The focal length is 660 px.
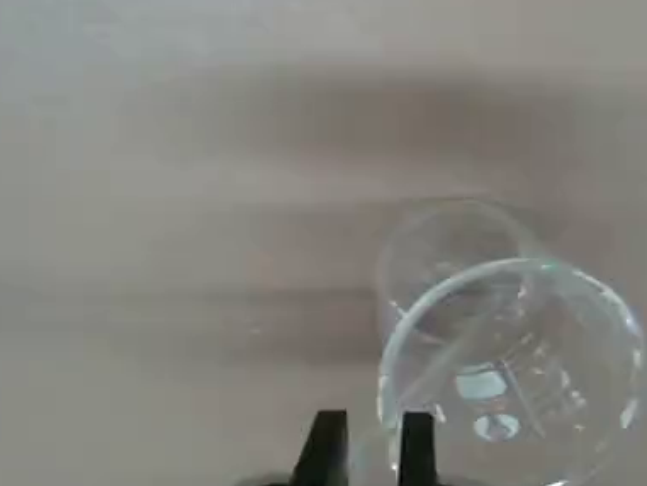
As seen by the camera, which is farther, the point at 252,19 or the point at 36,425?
the point at 36,425

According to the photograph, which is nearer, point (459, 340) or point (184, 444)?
point (459, 340)

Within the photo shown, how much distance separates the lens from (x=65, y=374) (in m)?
0.29

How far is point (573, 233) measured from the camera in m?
0.27

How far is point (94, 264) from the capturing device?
0.28 metres

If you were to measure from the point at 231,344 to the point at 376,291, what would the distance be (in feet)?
0.21

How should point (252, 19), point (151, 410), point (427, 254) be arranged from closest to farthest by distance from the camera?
point (252, 19) → point (427, 254) → point (151, 410)

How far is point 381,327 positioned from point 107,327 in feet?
0.37

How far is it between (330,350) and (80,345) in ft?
0.34

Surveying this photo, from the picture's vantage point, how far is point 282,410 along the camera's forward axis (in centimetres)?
29.3

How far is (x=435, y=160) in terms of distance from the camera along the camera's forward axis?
0.856 ft

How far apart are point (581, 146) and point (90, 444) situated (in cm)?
24.4

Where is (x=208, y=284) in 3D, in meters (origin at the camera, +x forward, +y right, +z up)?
(0.278, -0.046, -0.017)

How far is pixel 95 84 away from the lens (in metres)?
0.26

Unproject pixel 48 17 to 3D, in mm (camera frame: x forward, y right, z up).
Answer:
(252, -99, 82)

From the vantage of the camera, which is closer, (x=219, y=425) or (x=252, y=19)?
(x=252, y=19)

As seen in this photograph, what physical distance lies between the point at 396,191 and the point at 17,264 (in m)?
0.15

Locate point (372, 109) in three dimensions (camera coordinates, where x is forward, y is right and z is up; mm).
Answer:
(256, 20, 52)

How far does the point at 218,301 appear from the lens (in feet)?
0.92

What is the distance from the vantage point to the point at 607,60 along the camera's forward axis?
247 millimetres

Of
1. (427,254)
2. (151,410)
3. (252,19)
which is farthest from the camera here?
(151,410)

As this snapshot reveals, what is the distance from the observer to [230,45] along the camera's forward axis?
0.25 m

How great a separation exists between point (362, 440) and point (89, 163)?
0.16 metres
